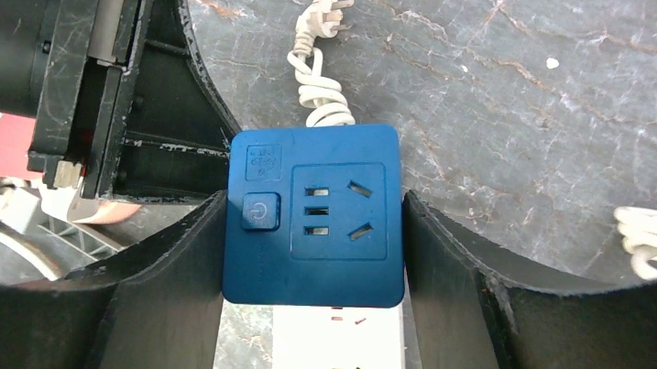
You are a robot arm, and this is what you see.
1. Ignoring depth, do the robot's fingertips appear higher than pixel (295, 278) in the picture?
Yes.
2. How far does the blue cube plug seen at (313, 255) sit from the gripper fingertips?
About 2.9 centimeters from the blue cube plug seen at (313, 255).
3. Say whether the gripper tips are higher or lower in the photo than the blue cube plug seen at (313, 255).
The gripper tips are higher in the photo.
